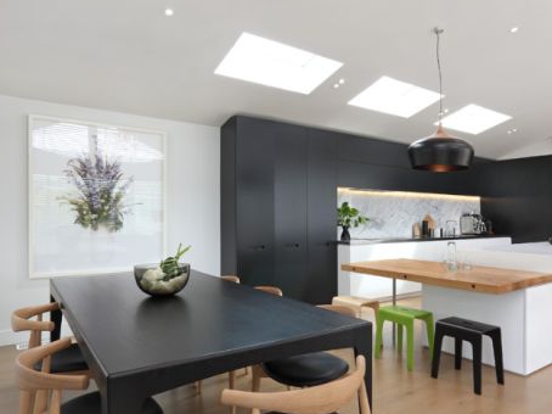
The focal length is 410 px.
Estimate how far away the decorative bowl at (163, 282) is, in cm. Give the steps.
Edge pixels: (133, 278), (189, 277)
Actual span ≈ 31.1 cm
Span in pixels = √((189 − 133)² + (278 − 277)²) = 56 px
Distance from the camera = focal length × actual span ÷ span in pixels = 410 × 31.1 ÷ 56 = 227.7 cm
